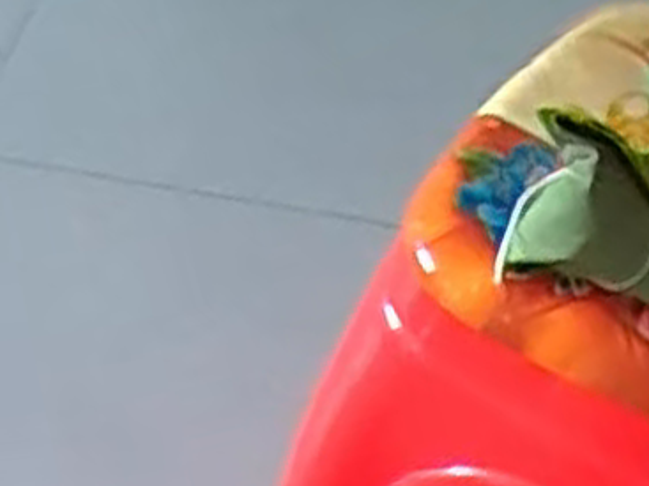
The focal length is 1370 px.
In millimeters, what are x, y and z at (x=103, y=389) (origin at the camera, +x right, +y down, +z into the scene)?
(-227, 150, 1388)

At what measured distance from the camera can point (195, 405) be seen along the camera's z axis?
140.4cm

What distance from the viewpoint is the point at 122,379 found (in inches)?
54.75

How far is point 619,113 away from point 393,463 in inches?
7.73

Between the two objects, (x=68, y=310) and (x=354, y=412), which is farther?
(x=68, y=310)

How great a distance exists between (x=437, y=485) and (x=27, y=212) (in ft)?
2.632

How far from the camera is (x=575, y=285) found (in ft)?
1.775

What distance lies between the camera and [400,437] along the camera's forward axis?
0.614 m

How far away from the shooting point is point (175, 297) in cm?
136.5

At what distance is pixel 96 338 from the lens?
1.364 metres

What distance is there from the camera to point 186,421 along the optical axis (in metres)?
1.406

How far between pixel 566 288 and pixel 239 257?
2.724ft

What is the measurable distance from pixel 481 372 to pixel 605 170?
99mm

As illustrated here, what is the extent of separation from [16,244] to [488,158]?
31.66 inches

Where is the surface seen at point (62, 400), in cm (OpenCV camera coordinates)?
(-27.1, 16.2, 139.8)

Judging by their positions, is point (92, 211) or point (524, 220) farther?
point (92, 211)

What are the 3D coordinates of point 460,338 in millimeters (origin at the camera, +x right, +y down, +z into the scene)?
(56, 40, 564)

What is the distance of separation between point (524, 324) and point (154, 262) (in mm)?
823

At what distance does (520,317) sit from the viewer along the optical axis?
0.546 m

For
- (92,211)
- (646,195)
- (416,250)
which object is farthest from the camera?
(92,211)

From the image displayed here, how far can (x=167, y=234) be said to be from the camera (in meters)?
1.340

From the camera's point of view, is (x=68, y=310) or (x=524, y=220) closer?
(x=524, y=220)

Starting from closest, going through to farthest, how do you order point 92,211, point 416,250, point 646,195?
point 646,195 → point 416,250 → point 92,211
